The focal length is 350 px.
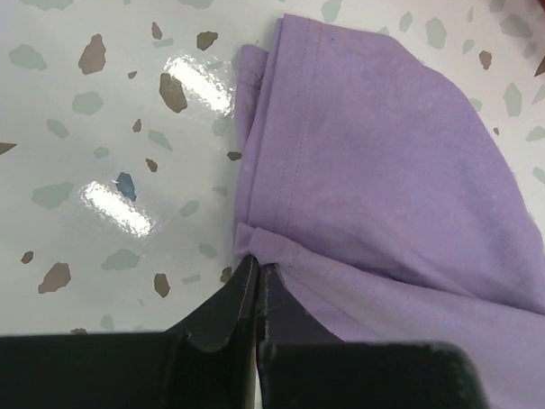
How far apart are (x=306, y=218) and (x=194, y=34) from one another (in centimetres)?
11.4

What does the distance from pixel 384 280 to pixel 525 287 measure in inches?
3.79

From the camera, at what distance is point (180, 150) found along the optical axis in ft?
0.63

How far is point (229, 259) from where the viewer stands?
201mm

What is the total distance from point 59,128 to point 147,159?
0.05 m

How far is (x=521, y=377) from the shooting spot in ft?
0.69

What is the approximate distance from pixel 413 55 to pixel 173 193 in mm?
159

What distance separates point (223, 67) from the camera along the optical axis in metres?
0.19

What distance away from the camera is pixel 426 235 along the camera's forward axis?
202 millimetres

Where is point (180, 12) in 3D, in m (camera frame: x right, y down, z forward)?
(-0.048, -0.100, 0.184)

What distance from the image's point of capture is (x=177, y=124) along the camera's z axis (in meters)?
0.19

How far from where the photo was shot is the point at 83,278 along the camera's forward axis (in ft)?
0.63

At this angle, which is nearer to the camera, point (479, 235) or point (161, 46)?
point (161, 46)

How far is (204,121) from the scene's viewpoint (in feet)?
0.63

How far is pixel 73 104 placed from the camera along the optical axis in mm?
181

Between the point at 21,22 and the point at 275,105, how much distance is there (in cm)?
13.1

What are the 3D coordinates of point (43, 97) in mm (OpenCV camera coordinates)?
(-116, -54, 179)

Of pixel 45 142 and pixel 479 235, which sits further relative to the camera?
pixel 479 235

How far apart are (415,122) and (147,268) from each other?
0.560ft

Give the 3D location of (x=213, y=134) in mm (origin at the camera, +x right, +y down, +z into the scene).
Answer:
(-32, -38, 192)
